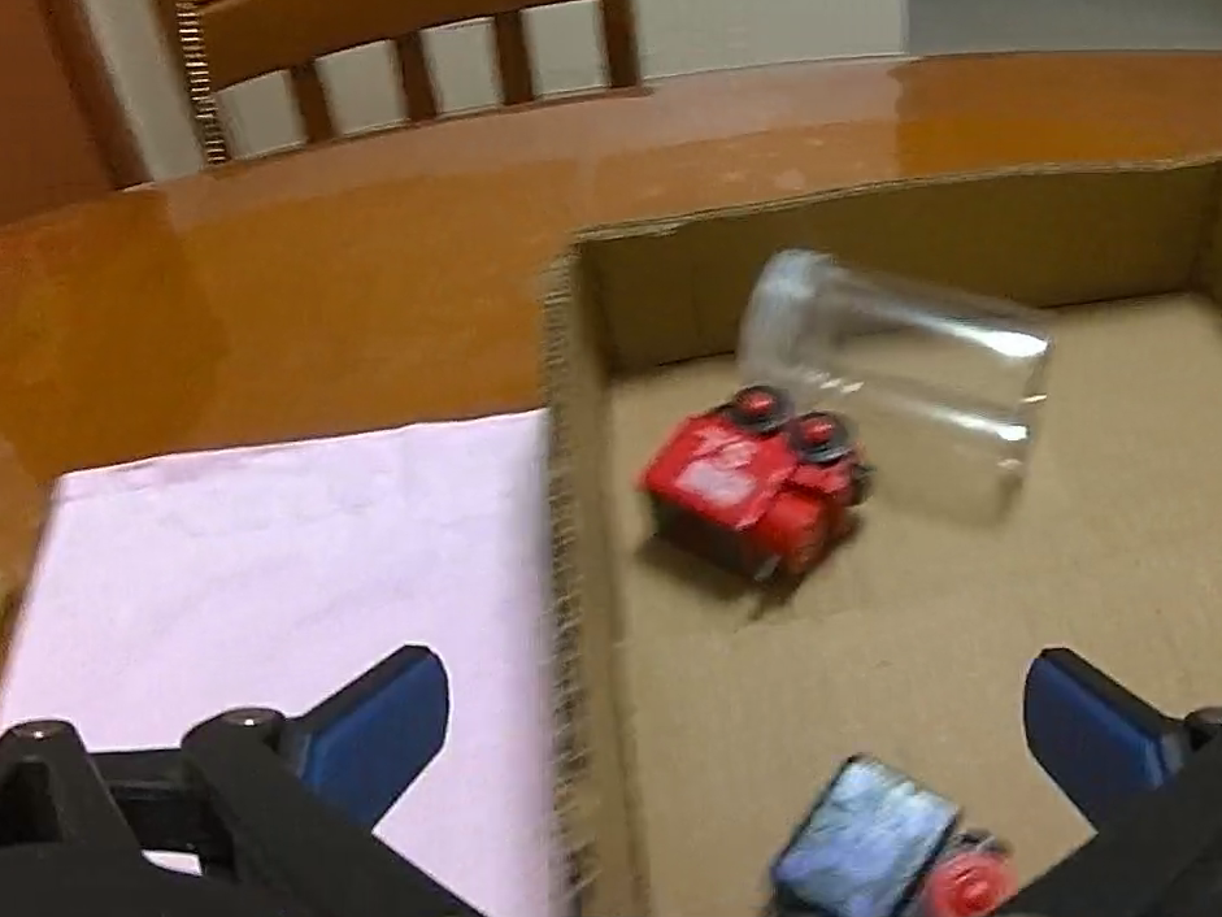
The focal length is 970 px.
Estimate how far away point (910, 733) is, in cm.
23.5
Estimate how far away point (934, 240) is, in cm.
32.0
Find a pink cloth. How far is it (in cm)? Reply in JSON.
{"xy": [196, 586], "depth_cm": 29.2}
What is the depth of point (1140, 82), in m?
0.512
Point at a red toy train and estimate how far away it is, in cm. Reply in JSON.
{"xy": [759, 486], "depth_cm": 25.8}
